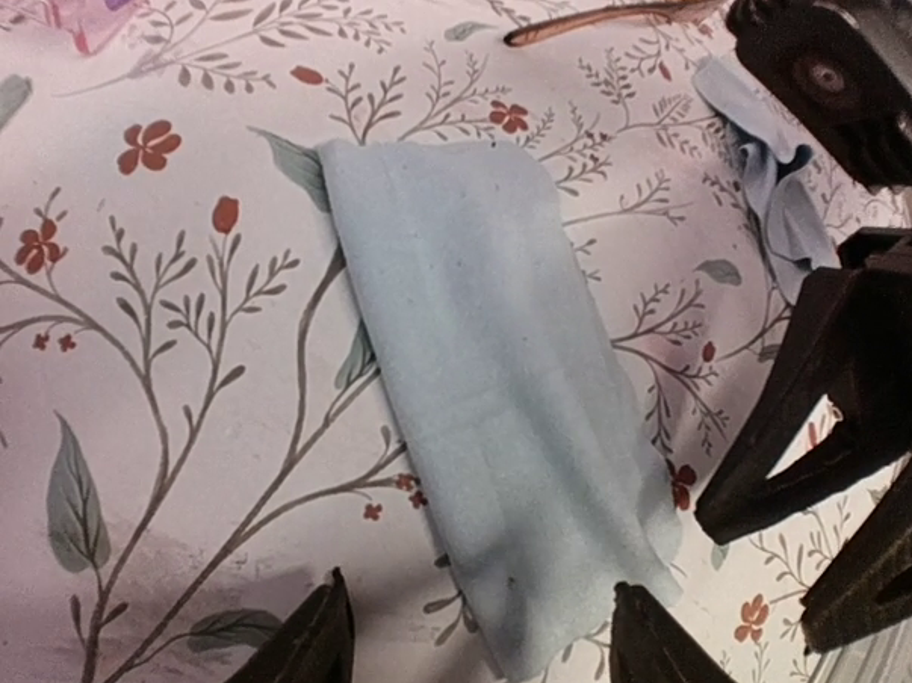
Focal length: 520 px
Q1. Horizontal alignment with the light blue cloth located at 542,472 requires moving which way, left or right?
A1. That's right.

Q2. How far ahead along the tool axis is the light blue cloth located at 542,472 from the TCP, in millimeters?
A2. The light blue cloth located at 542,472: 35 mm.

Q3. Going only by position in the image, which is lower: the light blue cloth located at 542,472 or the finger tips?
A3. In the image, the finger tips appear lower than the light blue cloth located at 542,472.

